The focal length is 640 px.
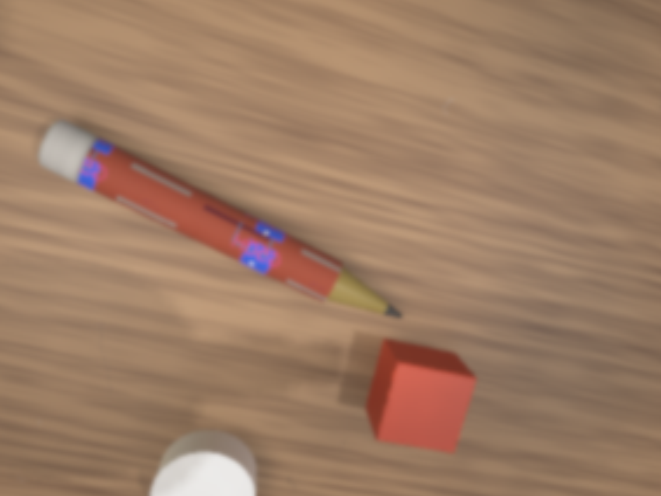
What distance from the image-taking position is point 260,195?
22.9 cm

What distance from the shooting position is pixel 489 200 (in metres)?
0.236

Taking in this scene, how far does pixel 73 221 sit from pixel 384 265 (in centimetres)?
10.7

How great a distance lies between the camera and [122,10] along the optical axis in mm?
218

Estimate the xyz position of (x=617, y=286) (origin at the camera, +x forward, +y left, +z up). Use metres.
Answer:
(0.245, -0.115, -0.015)

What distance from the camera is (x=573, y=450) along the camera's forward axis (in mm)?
255

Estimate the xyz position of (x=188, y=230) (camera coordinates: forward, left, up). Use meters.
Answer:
(0.215, 0.045, 0.005)

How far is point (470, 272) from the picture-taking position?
0.786 feet

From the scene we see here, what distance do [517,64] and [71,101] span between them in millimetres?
150

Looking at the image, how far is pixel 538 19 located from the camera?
0.747 ft

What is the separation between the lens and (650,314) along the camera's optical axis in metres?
0.248

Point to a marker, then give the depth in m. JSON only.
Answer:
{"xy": [204, 218], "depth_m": 0.213}

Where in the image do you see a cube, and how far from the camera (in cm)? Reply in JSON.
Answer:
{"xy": [419, 396], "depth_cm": 21.4}

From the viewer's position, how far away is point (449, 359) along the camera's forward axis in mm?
232

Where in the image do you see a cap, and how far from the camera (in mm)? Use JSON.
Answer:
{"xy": [204, 487], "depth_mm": 224}
